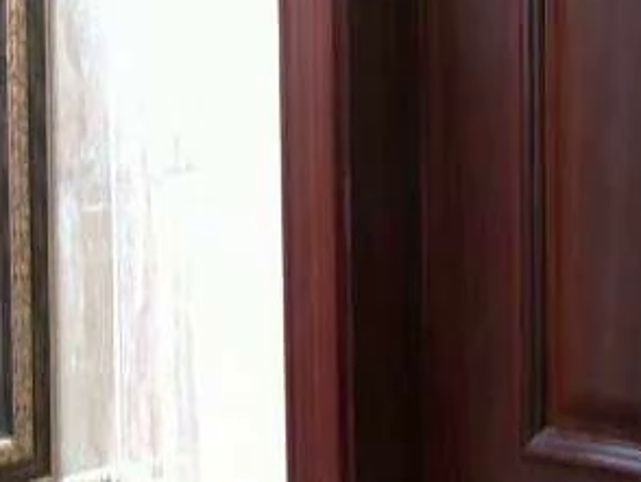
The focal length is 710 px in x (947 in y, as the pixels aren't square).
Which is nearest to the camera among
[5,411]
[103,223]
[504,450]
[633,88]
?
[633,88]

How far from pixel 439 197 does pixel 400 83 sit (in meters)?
0.091

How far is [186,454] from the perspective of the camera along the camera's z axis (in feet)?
2.806

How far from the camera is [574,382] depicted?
57.6 centimetres

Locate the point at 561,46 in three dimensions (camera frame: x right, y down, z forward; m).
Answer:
(0.209, -0.126, 0.589)

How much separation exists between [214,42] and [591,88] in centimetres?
43.0

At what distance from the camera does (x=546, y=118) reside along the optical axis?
1.968 feet

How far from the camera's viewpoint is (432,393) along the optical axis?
0.692m

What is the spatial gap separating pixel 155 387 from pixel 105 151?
0.248 meters

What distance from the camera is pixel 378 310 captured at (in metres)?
0.668

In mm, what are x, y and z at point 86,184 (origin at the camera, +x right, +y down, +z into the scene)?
(-293, -54, 972)

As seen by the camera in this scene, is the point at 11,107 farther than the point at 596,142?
Yes

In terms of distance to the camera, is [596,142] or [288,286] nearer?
[596,142]

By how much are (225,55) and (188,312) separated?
8.85 inches

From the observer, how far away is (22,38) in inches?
34.94

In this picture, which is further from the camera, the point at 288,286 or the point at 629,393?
the point at 288,286

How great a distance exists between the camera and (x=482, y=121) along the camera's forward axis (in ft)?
2.132

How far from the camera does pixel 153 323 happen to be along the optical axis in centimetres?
91.0

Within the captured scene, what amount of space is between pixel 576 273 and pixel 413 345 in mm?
181

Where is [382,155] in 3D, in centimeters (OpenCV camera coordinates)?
(6.2, -6.1, 67.5)

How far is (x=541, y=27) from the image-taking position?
60.3cm

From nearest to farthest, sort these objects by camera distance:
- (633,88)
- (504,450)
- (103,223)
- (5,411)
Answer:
1. (633,88)
2. (504,450)
3. (5,411)
4. (103,223)

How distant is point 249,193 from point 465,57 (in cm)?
25.1
